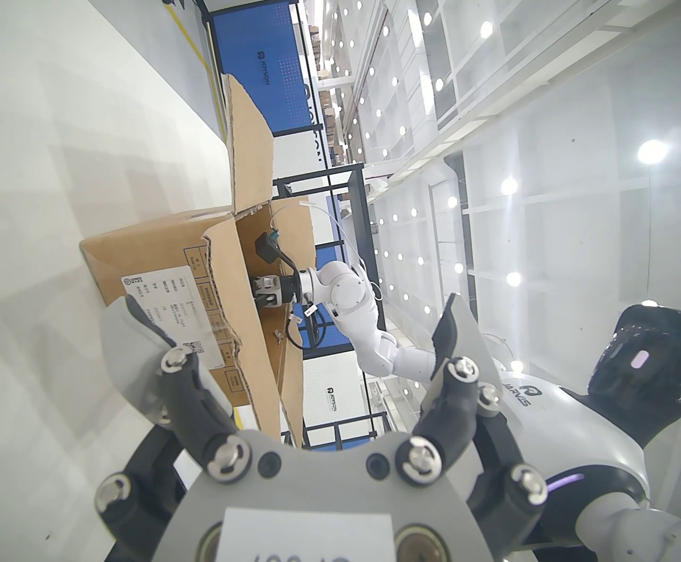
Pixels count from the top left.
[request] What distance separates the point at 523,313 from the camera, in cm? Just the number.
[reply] 436.4
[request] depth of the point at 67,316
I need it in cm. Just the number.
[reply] 21.6
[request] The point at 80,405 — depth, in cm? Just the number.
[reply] 21.2
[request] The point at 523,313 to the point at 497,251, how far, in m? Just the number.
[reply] 1.179
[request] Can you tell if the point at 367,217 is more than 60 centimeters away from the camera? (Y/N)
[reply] Y
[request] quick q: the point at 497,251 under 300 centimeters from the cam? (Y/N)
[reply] N
